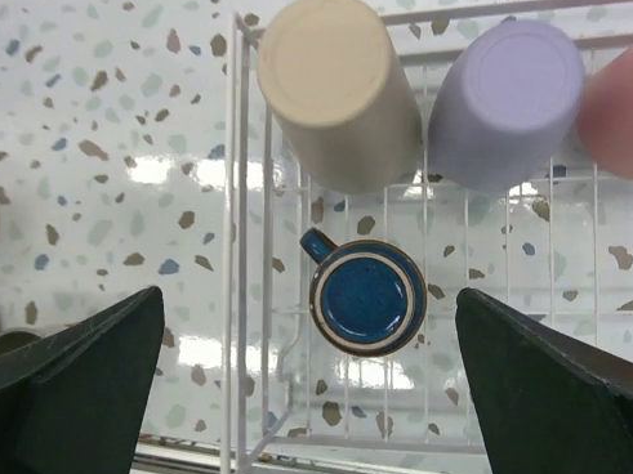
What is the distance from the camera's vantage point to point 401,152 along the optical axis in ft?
0.966

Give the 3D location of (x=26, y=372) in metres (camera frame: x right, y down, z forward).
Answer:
(-0.050, 0.023, 0.086)

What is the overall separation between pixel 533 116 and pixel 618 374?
0.545 feet

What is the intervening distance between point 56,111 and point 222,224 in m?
0.186

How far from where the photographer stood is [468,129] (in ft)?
0.795

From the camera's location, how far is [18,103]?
0.449 metres

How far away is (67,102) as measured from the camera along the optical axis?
0.440 m

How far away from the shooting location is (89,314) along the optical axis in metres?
0.428

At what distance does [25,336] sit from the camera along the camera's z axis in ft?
1.185

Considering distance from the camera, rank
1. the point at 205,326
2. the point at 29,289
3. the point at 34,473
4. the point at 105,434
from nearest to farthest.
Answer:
the point at 34,473 < the point at 105,434 < the point at 205,326 < the point at 29,289

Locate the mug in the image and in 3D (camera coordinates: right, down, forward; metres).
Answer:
(368, 298), at (0.026, 0.031, 0.260)

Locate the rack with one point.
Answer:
(236, 182)

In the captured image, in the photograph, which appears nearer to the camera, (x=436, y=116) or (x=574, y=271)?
(x=436, y=116)

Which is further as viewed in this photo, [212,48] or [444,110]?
[212,48]

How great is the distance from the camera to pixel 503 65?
0.738 feet

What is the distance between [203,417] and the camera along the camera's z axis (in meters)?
0.404

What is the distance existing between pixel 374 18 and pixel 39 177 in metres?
0.354

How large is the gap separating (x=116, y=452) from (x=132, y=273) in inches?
12.76

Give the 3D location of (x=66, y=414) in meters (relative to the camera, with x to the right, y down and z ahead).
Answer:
(-0.047, 0.033, 0.094)
